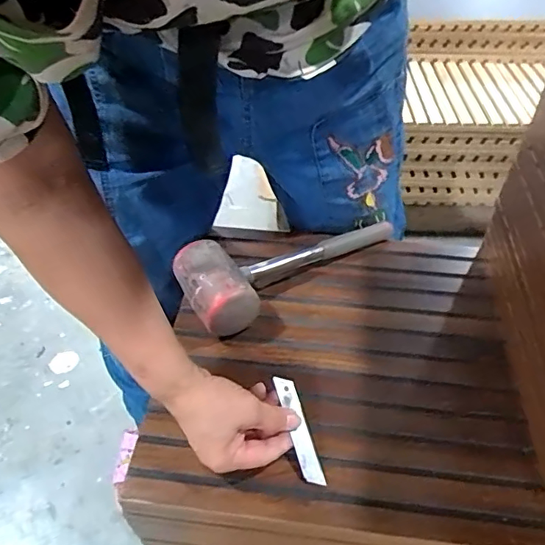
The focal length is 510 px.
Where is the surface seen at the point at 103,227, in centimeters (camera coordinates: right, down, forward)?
(-12.6, -3.3, 37.6)

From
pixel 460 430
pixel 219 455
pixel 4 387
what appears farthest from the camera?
pixel 4 387

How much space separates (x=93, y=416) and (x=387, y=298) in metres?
0.626

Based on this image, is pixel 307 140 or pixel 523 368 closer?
pixel 523 368

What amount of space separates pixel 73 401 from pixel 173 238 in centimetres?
54.3

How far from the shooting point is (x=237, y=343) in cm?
55.6

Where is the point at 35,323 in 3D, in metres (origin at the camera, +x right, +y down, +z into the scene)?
(-0.510, 0.111, 1.090)

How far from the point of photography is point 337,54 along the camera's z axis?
463mm

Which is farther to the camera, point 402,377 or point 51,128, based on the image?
point 402,377

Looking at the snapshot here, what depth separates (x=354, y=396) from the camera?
52.4cm

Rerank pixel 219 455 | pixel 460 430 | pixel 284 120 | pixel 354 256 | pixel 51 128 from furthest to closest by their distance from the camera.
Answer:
pixel 354 256 → pixel 284 120 → pixel 460 430 → pixel 219 455 → pixel 51 128

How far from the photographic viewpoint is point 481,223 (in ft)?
4.165

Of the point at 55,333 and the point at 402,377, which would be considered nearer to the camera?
the point at 402,377

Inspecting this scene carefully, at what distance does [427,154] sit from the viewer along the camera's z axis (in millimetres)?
1099

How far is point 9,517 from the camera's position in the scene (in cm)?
81.6

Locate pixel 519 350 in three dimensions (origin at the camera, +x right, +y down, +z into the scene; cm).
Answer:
(25.4, 8.0, 52.3)

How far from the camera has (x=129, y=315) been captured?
38.7 centimetres

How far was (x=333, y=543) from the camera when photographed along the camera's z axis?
0.447 metres

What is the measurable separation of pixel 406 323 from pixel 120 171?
1.160 ft

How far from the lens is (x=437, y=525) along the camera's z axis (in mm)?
436

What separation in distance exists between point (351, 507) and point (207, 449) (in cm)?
13.5

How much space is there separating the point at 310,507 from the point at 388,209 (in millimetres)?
410

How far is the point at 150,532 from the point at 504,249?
487 mm
